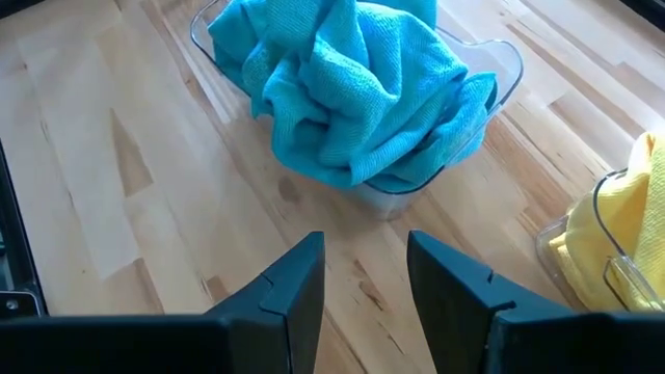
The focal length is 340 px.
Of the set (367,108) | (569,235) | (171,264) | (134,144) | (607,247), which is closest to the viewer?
(367,108)

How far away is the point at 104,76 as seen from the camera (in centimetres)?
41.8

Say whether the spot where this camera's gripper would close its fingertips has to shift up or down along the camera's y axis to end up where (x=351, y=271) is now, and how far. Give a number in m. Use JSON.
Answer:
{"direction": "down", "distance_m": 0.059}

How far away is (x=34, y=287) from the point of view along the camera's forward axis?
1.055 ft

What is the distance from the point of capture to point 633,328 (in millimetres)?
35

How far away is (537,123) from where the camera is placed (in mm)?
362

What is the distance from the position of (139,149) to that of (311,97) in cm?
25.2

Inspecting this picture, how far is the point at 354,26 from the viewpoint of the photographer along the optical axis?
0.232 metres

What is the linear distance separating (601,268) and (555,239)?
0.065 metres

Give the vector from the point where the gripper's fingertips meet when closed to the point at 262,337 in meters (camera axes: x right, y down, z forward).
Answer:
(-0.021, 0.002, -0.063)

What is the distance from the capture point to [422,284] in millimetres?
91

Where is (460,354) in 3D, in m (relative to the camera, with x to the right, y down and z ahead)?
(0.026, 0.035, 0.071)

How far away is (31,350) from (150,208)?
0.354m

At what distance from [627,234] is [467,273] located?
0.225 meters

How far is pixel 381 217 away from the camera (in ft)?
1.090

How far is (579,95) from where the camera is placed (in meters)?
0.372

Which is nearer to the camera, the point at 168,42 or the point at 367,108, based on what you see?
the point at 367,108

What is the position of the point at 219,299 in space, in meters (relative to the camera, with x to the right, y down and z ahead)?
(-0.111, 0.103, 0.311)

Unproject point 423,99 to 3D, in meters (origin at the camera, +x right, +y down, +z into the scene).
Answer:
(0.061, -0.065, 0.245)

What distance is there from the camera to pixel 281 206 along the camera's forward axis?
342 millimetres

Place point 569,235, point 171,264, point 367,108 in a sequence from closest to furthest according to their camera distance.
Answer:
1. point 367,108
2. point 569,235
3. point 171,264

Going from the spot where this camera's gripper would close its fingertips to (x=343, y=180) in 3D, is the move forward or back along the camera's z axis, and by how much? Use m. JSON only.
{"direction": "forward", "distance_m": 0.120}

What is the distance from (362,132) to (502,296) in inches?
6.55

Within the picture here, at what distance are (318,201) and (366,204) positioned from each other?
48 mm

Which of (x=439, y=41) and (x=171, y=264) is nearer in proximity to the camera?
(x=439, y=41)

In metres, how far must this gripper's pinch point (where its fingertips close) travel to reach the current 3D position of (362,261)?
0.215

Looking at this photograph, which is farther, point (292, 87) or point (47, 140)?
point (47, 140)
